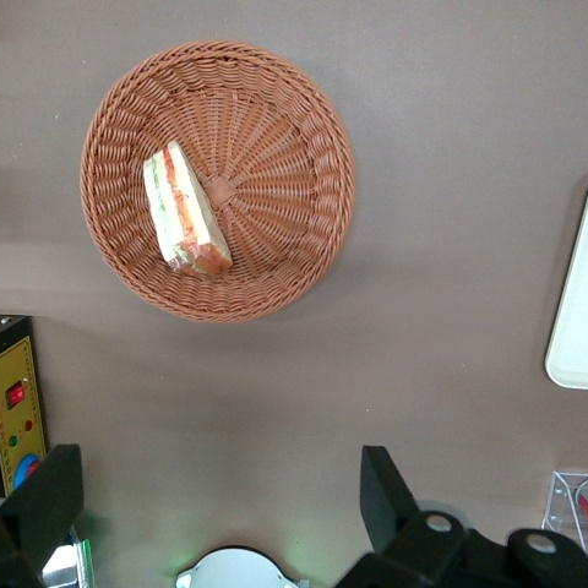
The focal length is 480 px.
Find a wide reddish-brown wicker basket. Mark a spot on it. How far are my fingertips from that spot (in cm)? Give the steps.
Where the fingertips would meet: pixel (225, 452), depth ≈ 16.3 cm
Wide reddish-brown wicker basket: pixel (261, 135), depth ≈ 52.8 cm
Forward = object depth - fingertip depth = 52.8 - 16.3 = 36.5 cm
Right of the fingertips ≈ 1.3 cm
Down from the fingertips ≈ -23.6 cm
Straight-line distance = √(forward² + right² + down²) = √(36.5² + 1.3² + (-23.6)²) = 43.5 cm
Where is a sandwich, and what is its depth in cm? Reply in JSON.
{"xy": [190, 238], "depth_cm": 45.3}
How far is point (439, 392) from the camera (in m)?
0.607
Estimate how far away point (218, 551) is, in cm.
68.8
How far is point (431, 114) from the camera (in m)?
0.514
